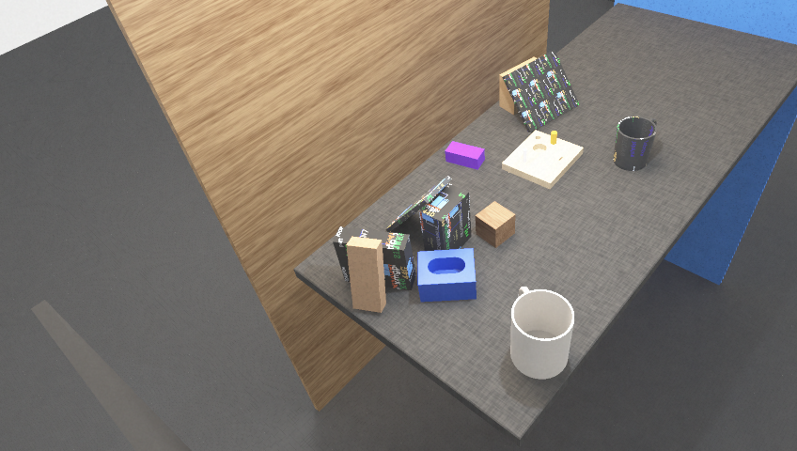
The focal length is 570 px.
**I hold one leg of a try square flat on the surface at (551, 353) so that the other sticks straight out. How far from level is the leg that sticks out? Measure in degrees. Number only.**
0

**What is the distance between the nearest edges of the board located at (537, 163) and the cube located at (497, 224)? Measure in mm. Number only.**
137

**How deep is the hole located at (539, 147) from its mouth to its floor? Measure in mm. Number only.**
15

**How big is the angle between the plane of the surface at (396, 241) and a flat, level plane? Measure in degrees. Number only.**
0

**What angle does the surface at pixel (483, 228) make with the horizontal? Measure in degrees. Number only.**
90

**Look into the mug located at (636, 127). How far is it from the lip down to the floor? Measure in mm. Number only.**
83

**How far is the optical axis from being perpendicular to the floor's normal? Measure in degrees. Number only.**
46

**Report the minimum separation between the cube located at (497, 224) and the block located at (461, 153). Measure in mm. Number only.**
158

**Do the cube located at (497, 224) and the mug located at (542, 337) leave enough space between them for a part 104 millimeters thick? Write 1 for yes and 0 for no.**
1

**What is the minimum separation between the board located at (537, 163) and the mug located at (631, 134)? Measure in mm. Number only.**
63

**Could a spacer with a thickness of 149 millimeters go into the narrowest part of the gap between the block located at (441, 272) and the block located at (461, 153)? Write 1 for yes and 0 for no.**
1

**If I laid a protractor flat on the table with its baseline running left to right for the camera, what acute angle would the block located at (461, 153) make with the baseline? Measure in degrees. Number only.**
30

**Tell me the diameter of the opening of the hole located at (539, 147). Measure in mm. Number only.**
30

